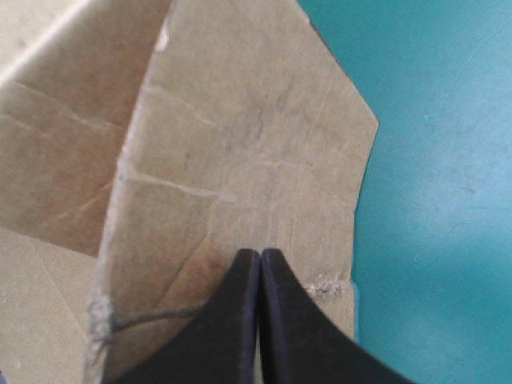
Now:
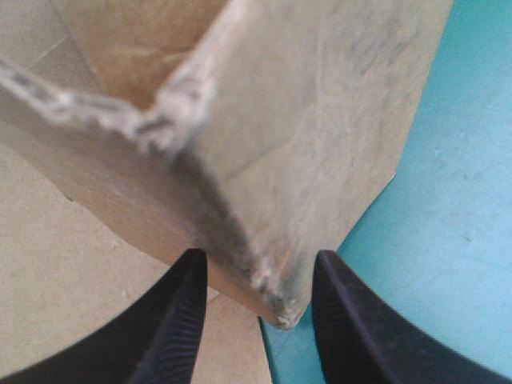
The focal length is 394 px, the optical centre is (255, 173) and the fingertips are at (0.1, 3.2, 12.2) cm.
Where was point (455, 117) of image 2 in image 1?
[437, 79]
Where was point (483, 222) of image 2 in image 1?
[483, 172]
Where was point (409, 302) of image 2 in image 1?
[430, 258]
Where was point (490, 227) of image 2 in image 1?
[490, 175]
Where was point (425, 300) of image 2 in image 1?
[445, 253]
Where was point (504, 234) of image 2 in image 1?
[505, 178]
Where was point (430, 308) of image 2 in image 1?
[451, 260]
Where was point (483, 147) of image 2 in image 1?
[469, 102]
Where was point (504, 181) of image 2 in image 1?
[495, 129]
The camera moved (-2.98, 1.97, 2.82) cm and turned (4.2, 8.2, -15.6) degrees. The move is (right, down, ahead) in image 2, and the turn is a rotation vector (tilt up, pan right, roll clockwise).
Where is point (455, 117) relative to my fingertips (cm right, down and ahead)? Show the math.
Same point in image 1: (437, 79)
Lens distortion: small
Corrected for the turn = (437, 79) rotated by (-4.2, -8.2, 15.6) degrees = (385, 154)
Disparity in x = 385 - 455 = -70 px
Pixels from centre = 385 - 255 = 130 px
Depth = (focal length × move right - pixels from centre × move ahead) / disparity = (394 × (-2.98) - 130 × 2.82) / (-70) = (-1174.12 - 366.6) / (-70) = -1540.72 / (-70) = 22.0 cm
Right of the camera = (x - centre x) × depth / focal length = (455 - 255) × 22.0 / 394 = 11.2 cm
Down from the camera = (y - centre y) × depth / focal length = (117 - 173) × 22.0 / 394 = -3.1 cm
From the fingertips = (right, down, depth) - fingertips = (11.2, -3.1, 22.0) - (0.1, 3.2, 12.2) = (11.1, -6.3, 9.8) cm
Between the fingers? no
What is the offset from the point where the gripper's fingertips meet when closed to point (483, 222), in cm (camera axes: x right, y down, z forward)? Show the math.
Same point in image 1: (483, 172)
Lens distortion: small
Corrected for the turn = (483, 172) rotated by (-4.2, -8.2, 15.6) degrees = (404, 250)
Disparity in x = 404 - 483 = -79 px
Pixels from centre = 404 - 255 = 149 px
Depth = (focal length × move right - pixels from centre × move ahead) / disparity = (394 × (-2.98) - 149 × 2.82) / (-79) = (-1174.12 - 420.18) / (-79) = -1594.3 / (-79) = 20.2 cm
Right of the camera = (x - centre x) × depth / focal length = (483 - 255) × 20.2 / 394 = 11.7 cm
Down from the camera = (y - centre y) × depth / focal length = (222 - 173) × 20.2 / 394 = 2.5 cm
From the fingertips = (right, down, depth) - fingertips = (11.7, 2.5, 20.2) - (0.1, 3.2, 12.2) = (11.6, -0.7, 8.0) cm
Between the fingers? no
